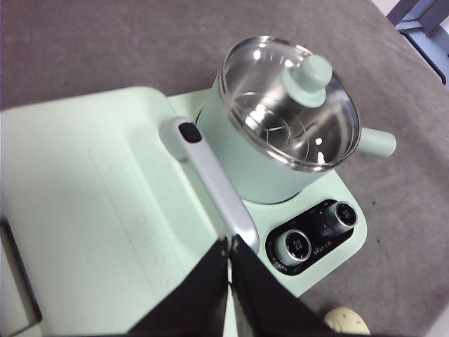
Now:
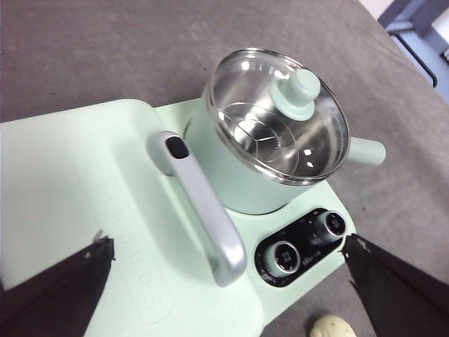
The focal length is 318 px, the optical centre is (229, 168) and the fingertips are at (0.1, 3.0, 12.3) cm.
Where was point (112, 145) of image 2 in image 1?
[126, 131]
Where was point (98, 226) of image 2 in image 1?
[114, 209]
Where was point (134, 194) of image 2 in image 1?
[148, 179]
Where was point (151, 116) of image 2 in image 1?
[163, 103]
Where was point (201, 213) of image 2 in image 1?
[215, 196]
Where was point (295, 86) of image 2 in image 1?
[306, 72]
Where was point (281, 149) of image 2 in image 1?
[291, 140]
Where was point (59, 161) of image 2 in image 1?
[75, 145]
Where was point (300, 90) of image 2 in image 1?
[312, 76]
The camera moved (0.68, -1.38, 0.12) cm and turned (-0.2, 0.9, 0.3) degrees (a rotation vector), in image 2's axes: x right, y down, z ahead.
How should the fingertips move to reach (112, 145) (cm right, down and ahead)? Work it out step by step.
Same point in image 1: (126, 131)
Lens distortion: small
Without the rotation = (126, 131) rotated by (0.2, -0.9, -0.3) degrees = (120, 130)
Shift in y = 130 - 145 = -15 px
Pixels from centre = 130 - 168 = -38 px
Depth = (focal length * move down - pixels from centre * move ahead) / shift = (318 * (-1.38) - (-38) * 0.12) / (-15) = (-438.84 - (-4.56)) / (-15) = -434.28 / (-15) = 29.0 cm
Right of the camera = (x - centre x) * depth / focal length = (112 - 229) * 29.0 / 318 = -10.7 cm
Down from the camera = (y - centre y) * depth / focal length = (145 - 168) * 29.0 / 318 = -2.1 cm
Offset = (right, down, depth) - fingertips = (-10.7, -2.1, 29.0) - (0.1, 3.0, 12.3) = (-10.8, -5.1, 16.7) cm
Is that point where the fingertips would close? no
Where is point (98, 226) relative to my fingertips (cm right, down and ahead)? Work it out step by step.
Same point in image 1: (114, 209)
Lens distortion: small
Without the rotation = (114, 209) rotated by (0.2, -0.9, -0.3) degrees = (109, 209)
Shift in y = 209 - 226 = -17 px
Pixels from centre = 209 - 168 = 41 px
Depth = (focal length * move down - pixels from centre * move ahead) / shift = (318 * (-1.38) - 41 * 0.12) / (-17) = (-438.84 - 4.92) / (-17) = -443.76 / (-17) = 26.1 cm
Right of the camera = (x - centre x) * depth / focal length = (98 - 229) * 26.1 / 318 = -10.8 cm
Down from the camera = (y - centre y) * depth / focal length = (226 - 168) * 26.1 / 318 = 4.8 cm
Offset = (right, down, depth) - fingertips = (-10.8, 4.8, 26.1) - (0.1, 3.0, 12.3) = (-10.9, 1.8, 13.8) cm
Is that point where the fingertips would close? no
